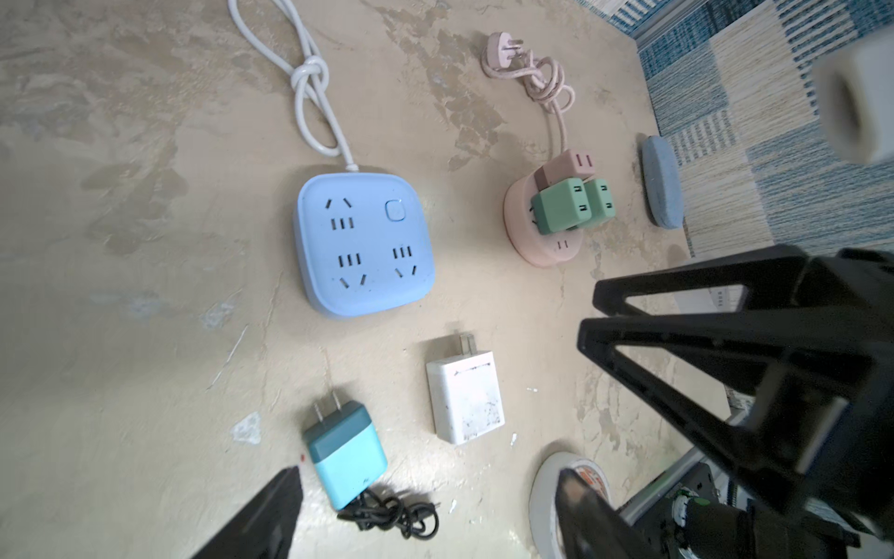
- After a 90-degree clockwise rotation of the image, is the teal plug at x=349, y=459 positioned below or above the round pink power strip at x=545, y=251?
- Above
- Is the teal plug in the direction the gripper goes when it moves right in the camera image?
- No
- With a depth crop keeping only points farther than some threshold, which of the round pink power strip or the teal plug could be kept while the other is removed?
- The round pink power strip
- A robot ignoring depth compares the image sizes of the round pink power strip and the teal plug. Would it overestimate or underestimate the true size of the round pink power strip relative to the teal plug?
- Underestimate
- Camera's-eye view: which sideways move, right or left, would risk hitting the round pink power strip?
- Right
